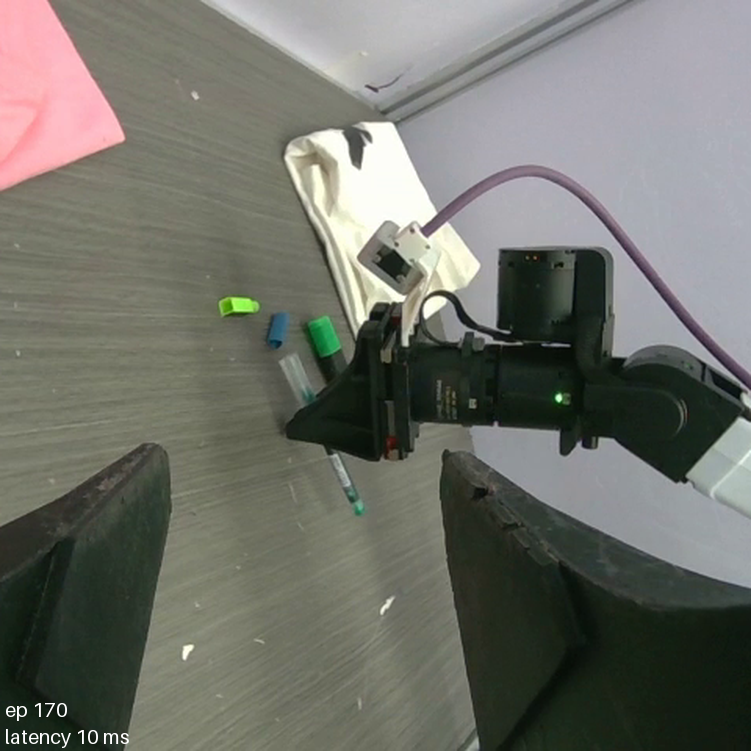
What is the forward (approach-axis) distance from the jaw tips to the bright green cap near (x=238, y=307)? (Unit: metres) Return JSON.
{"estimate_m": 0.284}
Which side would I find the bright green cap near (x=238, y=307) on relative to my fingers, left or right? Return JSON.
{"estimate": "left"}
